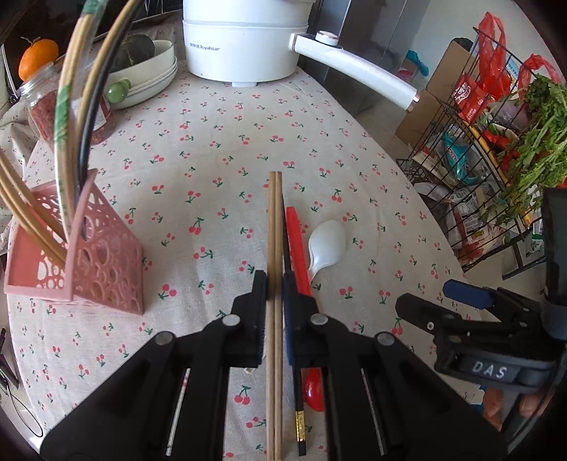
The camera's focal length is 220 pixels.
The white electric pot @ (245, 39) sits 0.23 m from the camera.
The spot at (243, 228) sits 0.20 m from the camera.
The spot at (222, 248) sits 0.19 m from the camera.
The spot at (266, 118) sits 0.28 m from the camera.
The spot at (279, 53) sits 0.27 m from the camera.
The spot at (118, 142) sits 0.23 m from the camera.
